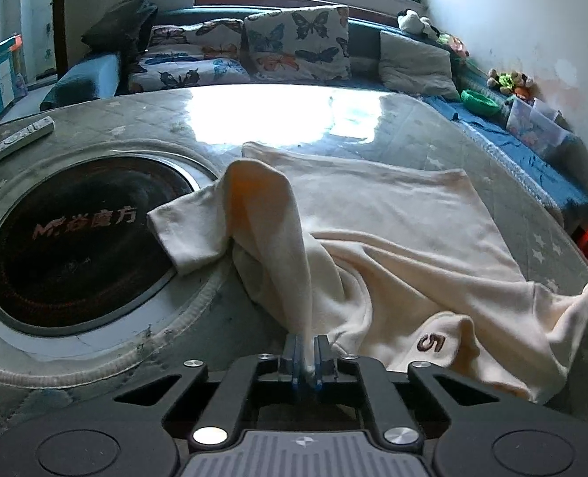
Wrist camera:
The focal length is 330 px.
<question>the camera and the spot at (376, 404) less than 4 cm apart? Reply YES or NO.</question>
<answer>NO</answer>
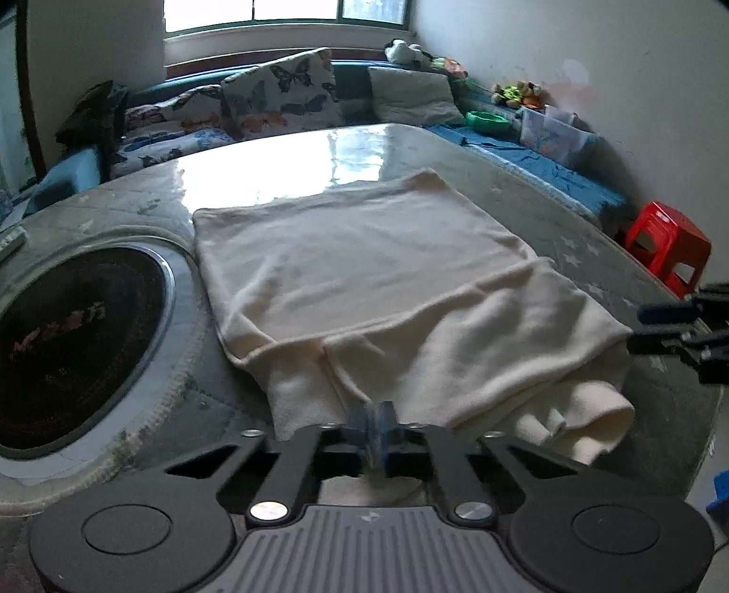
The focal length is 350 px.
<question>the camera and the spot at (118, 261) less than 10 cm apart? Reply YES or NO.</question>
<answer>NO</answer>
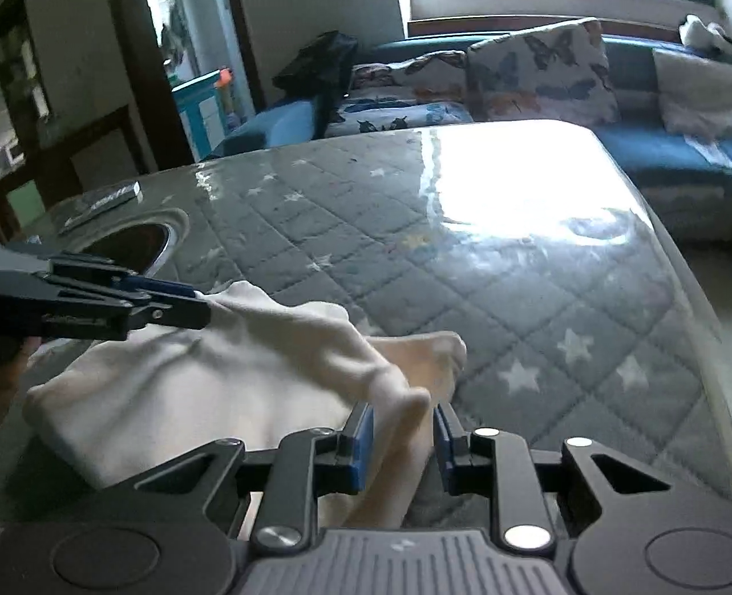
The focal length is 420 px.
<question>the camera and the spot at (452, 233) less than 70 cm apart? Reply YES or NO.</question>
<answer>YES</answer>
